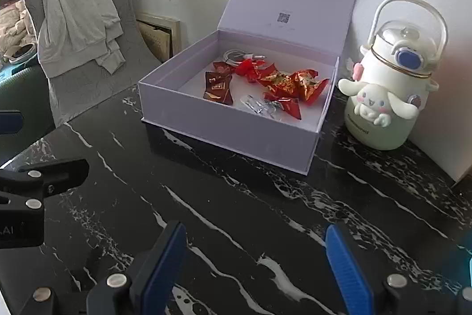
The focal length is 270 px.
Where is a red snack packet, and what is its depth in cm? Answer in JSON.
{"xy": [290, 105], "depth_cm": 36.3}
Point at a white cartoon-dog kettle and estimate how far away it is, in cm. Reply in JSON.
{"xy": [391, 85], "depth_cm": 27.1}
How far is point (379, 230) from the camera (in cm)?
25.6
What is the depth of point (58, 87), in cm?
72.7
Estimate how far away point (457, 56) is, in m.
0.273
